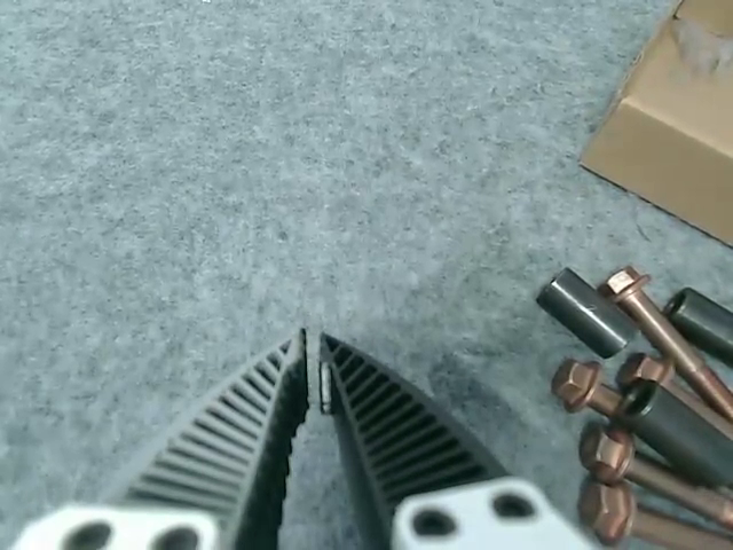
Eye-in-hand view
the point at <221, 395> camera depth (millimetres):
104
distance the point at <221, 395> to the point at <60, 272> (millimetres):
115
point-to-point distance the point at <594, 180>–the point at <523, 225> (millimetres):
43
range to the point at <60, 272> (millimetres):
184
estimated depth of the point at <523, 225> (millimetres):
212
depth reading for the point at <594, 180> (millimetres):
226
